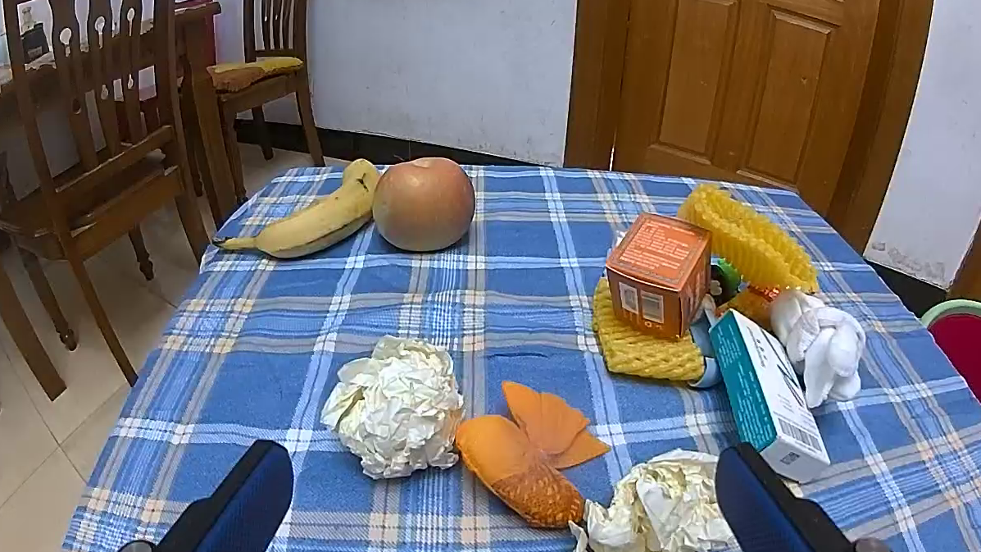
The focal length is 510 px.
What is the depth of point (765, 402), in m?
0.202
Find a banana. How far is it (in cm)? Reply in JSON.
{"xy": [338, 214], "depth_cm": 34.5}
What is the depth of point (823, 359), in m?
0.221
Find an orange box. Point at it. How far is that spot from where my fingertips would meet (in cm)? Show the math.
Where the fingertips would meet: at (506, 431), depth: about 13.1 cm
Orange box: at (657, 270), depth: about 24.8 cm
Ahead = object depth - fingertip depth = 24.8 - 13.1 = 11.7 cm
Right of the fingertips: about 7.6 cm
Down from the fingertips: about -5.0 cm
Distance = sqrt(ahead^2 + right^2 + down^2) = sqrt(11.7^2 + 7.6^2 + (-5.0)^2) = 14.8 cm
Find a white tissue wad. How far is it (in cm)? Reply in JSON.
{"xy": [392, 407], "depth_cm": 18.7}
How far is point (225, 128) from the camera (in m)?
1.363
